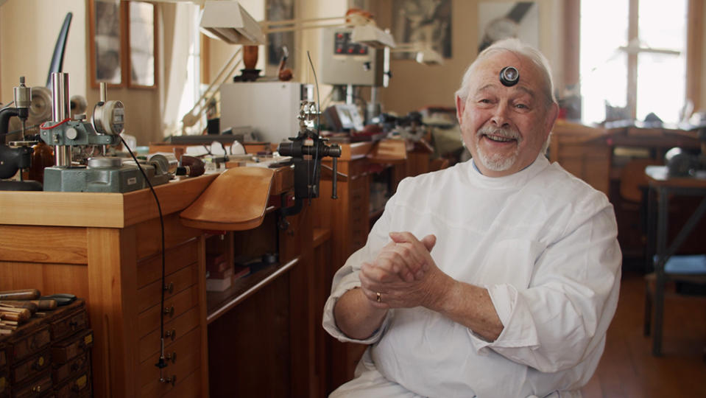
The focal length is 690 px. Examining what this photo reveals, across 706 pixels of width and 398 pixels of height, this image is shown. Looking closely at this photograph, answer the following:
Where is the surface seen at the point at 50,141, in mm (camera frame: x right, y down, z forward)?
(-599, -113, 1374)

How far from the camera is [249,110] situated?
3076mm

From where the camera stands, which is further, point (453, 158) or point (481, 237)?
point (453, 158)

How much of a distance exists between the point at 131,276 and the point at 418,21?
804 centimetres

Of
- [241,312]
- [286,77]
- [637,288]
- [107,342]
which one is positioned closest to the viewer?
[107,342]

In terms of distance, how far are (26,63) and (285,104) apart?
1.14m

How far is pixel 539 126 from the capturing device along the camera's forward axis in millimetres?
1748

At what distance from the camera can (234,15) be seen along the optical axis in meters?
2.34

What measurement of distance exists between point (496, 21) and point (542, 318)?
26.2 ft

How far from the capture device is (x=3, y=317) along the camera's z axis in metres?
1.16

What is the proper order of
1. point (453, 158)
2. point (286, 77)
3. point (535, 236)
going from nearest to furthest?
point (535, 236) → point (286, 77) → point (453, 158)

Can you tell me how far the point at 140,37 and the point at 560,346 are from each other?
9.91 ft

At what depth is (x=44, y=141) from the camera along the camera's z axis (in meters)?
1.42

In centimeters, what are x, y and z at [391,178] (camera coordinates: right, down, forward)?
(26, -14, 466)

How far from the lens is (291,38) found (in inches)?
224

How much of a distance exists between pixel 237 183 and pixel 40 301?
59 cm

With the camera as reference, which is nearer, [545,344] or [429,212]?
[545,344]

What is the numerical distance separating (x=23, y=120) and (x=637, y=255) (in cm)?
486

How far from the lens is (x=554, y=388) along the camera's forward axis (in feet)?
5.16

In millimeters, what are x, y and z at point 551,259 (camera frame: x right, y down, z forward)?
(450, 137, 1569)

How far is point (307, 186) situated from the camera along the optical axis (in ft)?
7.22

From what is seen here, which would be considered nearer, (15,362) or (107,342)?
(15,362)

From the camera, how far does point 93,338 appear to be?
1337 mm
